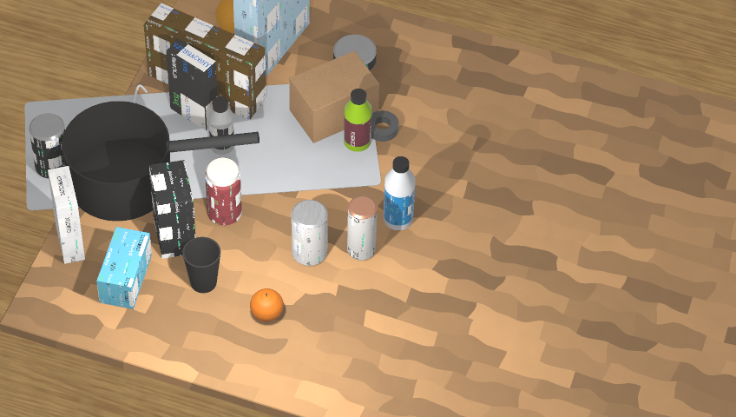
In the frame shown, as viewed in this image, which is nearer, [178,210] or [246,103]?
[178,210]

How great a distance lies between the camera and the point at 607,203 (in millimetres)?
4226

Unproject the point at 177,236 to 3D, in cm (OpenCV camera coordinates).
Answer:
(-34.9, 5.2, 408.2)

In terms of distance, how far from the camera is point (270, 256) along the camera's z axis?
413.3cm

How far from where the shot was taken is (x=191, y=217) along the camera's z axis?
404.6cm

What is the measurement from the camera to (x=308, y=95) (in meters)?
4.244

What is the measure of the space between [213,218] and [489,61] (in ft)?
2.209

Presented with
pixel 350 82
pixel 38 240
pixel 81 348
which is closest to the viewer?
pixel 81 348

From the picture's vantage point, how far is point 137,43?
5404 mm

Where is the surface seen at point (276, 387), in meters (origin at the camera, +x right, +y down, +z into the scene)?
(-0.162, 0.318, 3.958)

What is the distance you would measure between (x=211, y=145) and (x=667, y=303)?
890 millimetres

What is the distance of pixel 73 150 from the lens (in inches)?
166.14

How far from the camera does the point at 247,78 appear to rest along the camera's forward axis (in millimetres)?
4233

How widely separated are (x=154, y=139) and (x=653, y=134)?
967mm

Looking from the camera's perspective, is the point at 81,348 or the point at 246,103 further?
the point at 246,103

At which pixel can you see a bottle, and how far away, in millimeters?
[358,122], 4218 millimeters

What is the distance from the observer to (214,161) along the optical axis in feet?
13.448

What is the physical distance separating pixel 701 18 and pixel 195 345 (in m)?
1.997
